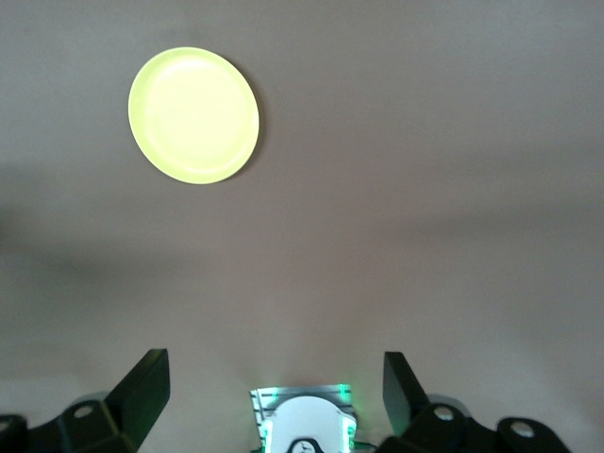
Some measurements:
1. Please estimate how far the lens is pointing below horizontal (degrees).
69
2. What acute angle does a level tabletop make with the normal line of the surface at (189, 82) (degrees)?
88
